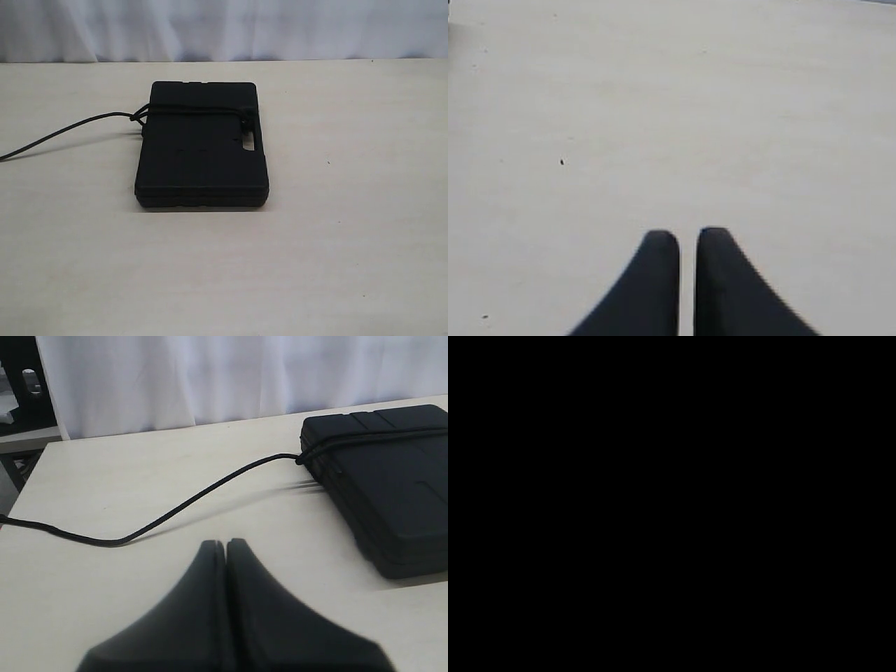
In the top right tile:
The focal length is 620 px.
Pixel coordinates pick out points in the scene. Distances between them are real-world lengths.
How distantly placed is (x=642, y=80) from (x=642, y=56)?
41mm

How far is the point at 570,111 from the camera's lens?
0.471 metres

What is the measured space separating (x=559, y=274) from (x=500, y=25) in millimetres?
298

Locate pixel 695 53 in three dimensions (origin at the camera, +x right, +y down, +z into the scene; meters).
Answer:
(0.022, -0.106, 0.567)

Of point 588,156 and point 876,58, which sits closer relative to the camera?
point 588,156

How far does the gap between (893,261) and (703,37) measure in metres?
0.294

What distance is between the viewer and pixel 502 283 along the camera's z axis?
1.117 feet

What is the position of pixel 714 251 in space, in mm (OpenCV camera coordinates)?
(7, 14, 105)

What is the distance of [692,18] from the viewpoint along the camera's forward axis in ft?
2.049

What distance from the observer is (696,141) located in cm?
46.2

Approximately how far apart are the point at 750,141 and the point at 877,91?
15.7cm

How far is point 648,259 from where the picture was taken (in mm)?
102

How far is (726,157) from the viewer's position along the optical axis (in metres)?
0.451

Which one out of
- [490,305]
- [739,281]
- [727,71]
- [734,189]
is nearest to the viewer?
[739,281]

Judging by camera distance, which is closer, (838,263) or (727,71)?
(838,263)

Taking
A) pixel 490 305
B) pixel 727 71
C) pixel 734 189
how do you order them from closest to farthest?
pixel 490 305, pixel 734 189, pixel 727 71

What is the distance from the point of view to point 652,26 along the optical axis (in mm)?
596

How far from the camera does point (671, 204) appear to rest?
405mm

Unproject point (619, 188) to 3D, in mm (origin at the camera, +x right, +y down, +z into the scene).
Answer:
(-35, 13, 411)

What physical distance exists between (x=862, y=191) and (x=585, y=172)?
0.194 m

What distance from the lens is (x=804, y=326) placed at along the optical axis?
0.272ft

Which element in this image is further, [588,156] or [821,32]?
[821,32]

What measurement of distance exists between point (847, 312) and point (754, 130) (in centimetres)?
17.2
